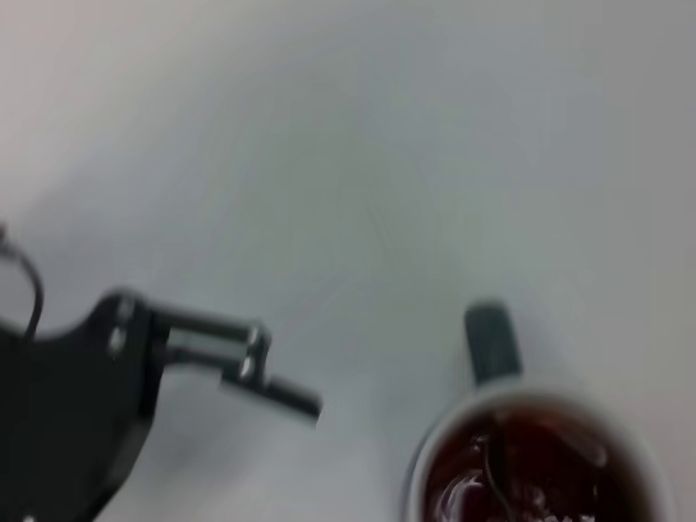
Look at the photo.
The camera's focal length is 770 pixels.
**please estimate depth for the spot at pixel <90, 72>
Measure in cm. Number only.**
42.3

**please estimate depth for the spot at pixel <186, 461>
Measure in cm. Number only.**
34.3

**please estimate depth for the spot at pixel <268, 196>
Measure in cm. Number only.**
38.2

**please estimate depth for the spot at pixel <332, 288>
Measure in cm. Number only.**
36.1

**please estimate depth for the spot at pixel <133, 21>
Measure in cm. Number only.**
43.0

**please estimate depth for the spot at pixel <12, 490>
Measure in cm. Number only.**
23.5

